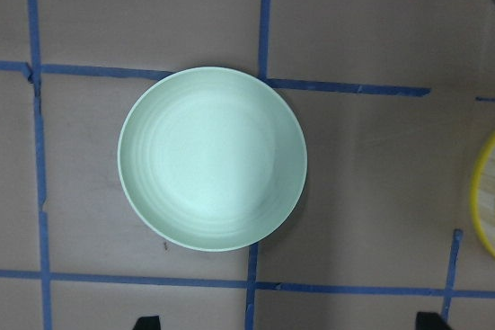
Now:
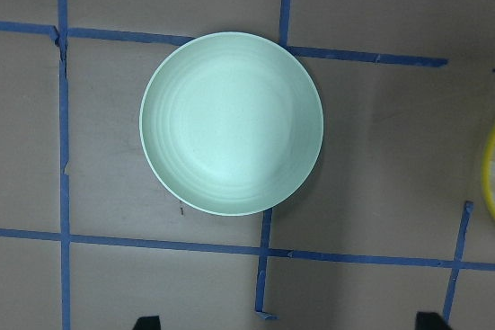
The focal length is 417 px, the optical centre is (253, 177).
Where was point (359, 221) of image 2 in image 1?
[347, 252]
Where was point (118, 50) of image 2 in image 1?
[94, 86]
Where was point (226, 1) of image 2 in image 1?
[204, 34]
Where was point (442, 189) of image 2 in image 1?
[430, 217]
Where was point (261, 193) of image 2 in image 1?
[246, 227]
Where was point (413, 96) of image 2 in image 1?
[398, 125]
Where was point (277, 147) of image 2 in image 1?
[260, 179]
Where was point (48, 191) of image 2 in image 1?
[26, 229]
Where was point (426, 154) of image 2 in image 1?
[412, 182]
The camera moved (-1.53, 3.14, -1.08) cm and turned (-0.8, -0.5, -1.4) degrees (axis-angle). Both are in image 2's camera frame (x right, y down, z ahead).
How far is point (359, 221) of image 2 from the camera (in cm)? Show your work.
In image 1: (347, 252)
Lens distortion: small
Corrected for the turn = (347, 252) rotated by (0.8, 0.5, 1.4) degrees = (349, 248)
Shift in y = 248 − 221 = 27 px
Pixels from centre = 248 − 177 = 71 px
Depth = (focal length × move down − pixels from centre × move ahead) / shift = (417 × 3.14 − 71 × (-1.08)) / 27 = (1309.38 − (-76.68)) / 27 = 1386.06 / 27 = 51.3 cm
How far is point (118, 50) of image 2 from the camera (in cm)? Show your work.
In image 1: (94, 86)
Lens distortion: small
Corrected for the turn = (94, 86) rotated by (0.8, 0.5, 1.4) degrees = (100, 76)
Shift in y = 76 − 50 = 26 px
Pixels from centre = 76 − 177 = -101 px
Depth = (focal length × move down − pixels from centre × move ahead) / shift = (417 × 3.14 − (-101) × (-1.08)) / 26 = (1309.38 − 109.08) / 26 = 1200.3 / 26 = 46.2 cm
